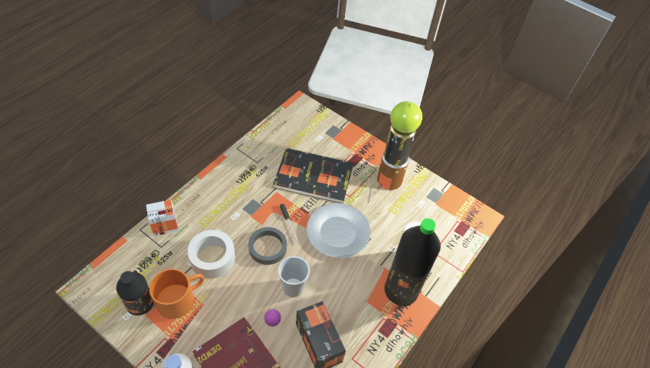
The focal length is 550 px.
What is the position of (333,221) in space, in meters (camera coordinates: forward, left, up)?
(1.490, -0.024, -0.101)

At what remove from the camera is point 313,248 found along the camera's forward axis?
144.0 centimetres

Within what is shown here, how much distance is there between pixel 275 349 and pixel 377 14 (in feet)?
4.86

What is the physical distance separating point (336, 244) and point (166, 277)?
0.43 metres

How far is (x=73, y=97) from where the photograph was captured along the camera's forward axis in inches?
103.32

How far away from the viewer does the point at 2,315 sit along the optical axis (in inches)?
77.96

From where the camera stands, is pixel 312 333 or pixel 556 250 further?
pixel 556 250

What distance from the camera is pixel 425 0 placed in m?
2.13

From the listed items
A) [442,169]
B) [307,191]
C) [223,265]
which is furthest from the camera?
[442,169]

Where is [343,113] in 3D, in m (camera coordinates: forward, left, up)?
(2.683, -0.088, 0.346)

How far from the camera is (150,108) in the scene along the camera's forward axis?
2.62 m

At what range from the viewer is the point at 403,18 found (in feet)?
7.29

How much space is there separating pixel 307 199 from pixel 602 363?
1.33 m

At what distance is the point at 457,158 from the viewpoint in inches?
100.84

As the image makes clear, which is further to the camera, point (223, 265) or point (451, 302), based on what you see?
point (451, 302)

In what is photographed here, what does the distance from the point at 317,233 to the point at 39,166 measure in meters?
1.53

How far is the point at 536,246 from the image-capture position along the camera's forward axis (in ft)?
7.56
